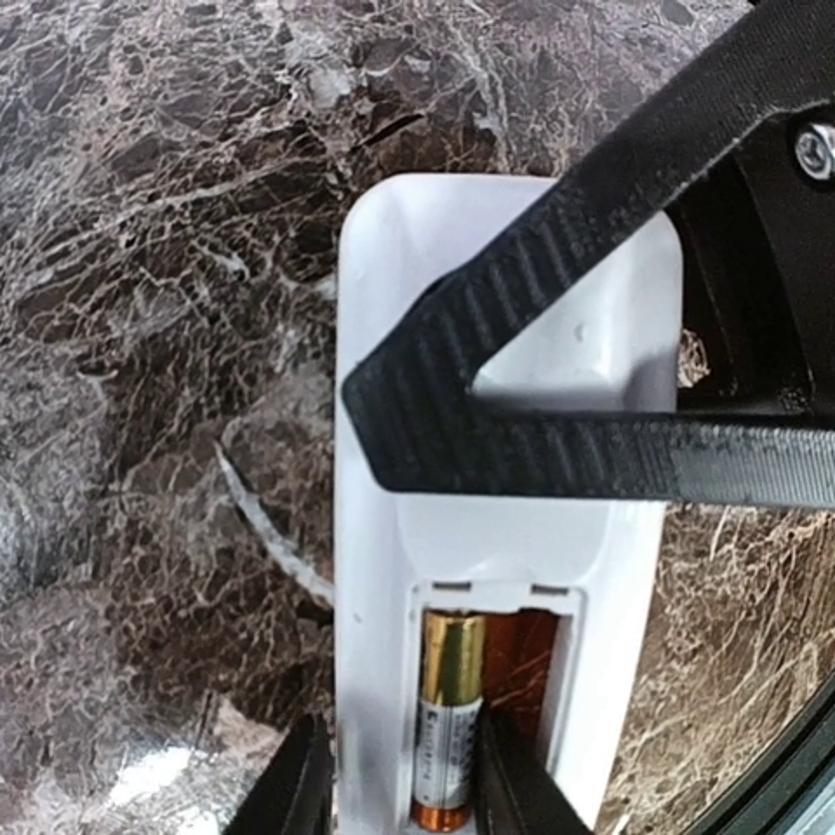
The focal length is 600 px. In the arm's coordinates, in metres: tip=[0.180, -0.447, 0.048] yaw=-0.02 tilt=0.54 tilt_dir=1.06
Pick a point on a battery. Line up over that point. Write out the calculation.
Battery: at (449, 721)
Spot straight below the gripper: (403, 735)
Gap right in the image ≈ 0.003 m
Gap up in the image ≈ 0.008 m
Image right, in the arm's axes = (cos(yaw), sin(yaw)) = (cos(-0.02), sin(-0.02)) = (1.000, -0.020)
Image up, in the arm's axes = (-sin(yaw), cos(yaw)) = (0.020, 1.000)
Move = gap right · image right + gap up · image up = 0.003 · (1.000, -0.020) + 0.008 · (0.020, 1.000) = (0.003, 0.008) m
Target = tip + move = (0.180, -0.447) + (0.003, 0.008) = (0.183, -0.439) m
Distance to move = √(0.003² + 0.008²) = 0.009 m
Already lined up (within 0.02 m)? 0.009 < 0.02, so yes
